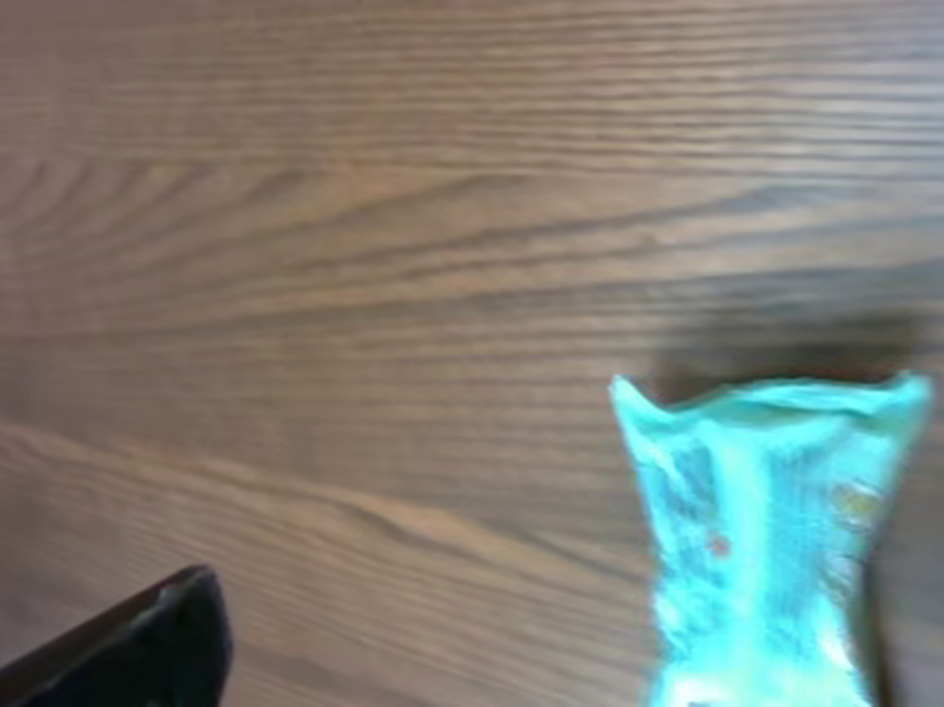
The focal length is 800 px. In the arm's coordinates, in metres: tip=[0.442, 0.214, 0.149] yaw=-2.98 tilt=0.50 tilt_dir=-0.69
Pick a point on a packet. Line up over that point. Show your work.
Packet: at (776, 571)
Going straight down, the gripper lands at: (748, 428)
Offset right in the image ≈ 0.007 m
Offset up in the image ≈ -0.040 m
Image right, in the arm's axes = (cos(yaw), sin(yaw)) = (cos(-2.98), sin(-2.98)) = (-0.987, -0.161)
Image up, in the arm's axes = (-sin(yaw), cos(yaw)) = (0.161, -0.987)
Move = offset right × image right + offset up × image up = 0.007 × (-0.987, -0.161) + (-0.040) × (0.161, -0.987) = (-0.013, 0.038) m
New position = tip + move = (0.442, 0.214) + (-0.013, 0.038) = (0.429, 0.252) m
Length of the move = √((-0.013)² + 0.038²) = 0.040 m
Lined up before moving (within 0.02 m)? 0.040 ≥ 0.02, so no
